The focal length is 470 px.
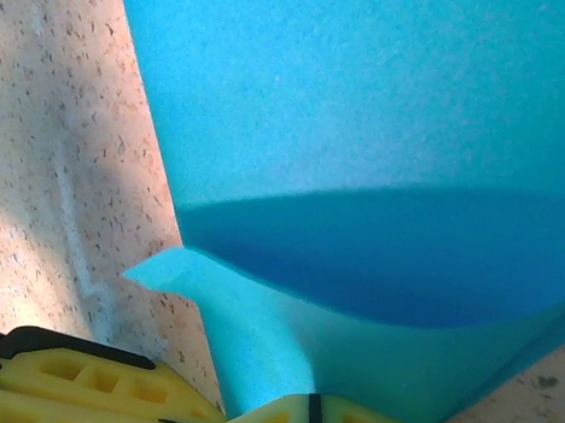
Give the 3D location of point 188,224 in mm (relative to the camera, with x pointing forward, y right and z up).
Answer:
(111, -22, -3)

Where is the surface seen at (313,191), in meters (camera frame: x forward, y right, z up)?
(0.080, 0.005, 0.003)

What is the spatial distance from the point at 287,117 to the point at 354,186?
17 mm

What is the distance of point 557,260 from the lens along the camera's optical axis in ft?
0.178

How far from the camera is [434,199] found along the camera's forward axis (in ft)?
0.211

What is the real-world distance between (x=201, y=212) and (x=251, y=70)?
0.117 feet

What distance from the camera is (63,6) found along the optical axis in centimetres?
13.0

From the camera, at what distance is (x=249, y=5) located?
0.266 feet

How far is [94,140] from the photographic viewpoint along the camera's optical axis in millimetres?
136

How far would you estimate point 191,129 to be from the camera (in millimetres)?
102

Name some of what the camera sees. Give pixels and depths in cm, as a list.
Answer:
- sheet (406,121): 6.5 cm

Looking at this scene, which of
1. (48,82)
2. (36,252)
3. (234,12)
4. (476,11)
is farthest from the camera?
(36,252)

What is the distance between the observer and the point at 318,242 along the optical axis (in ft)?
0.268

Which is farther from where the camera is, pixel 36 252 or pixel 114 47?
pixel 36 252

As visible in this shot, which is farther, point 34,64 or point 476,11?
point 34,64

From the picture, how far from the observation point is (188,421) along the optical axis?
0.114 meters

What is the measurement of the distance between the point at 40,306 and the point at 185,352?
117 millimetres

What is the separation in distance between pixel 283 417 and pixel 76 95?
4.18 inches
